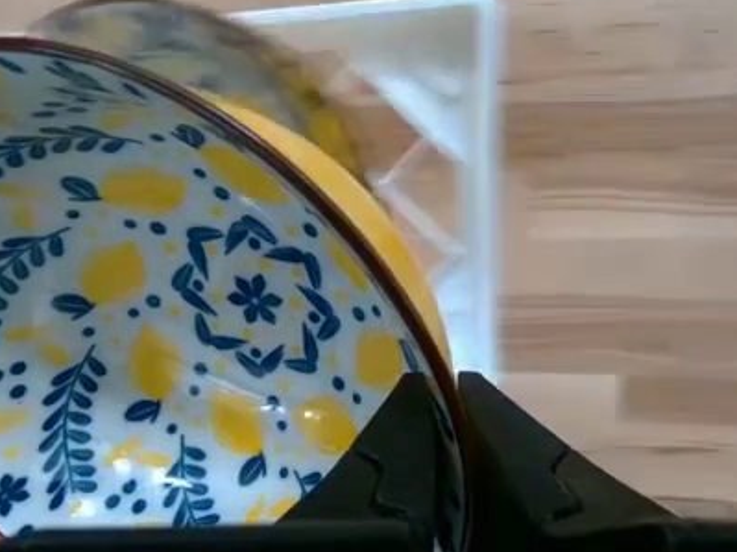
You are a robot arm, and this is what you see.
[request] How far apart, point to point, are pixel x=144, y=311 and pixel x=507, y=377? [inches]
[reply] 11.0
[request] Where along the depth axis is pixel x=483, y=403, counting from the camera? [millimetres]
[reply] 88
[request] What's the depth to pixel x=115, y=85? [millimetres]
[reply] 96
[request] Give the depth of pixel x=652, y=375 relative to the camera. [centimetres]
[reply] 35.8
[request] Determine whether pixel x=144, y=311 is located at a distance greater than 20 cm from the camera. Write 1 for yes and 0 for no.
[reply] 0
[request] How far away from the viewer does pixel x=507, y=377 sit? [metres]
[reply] 0.380
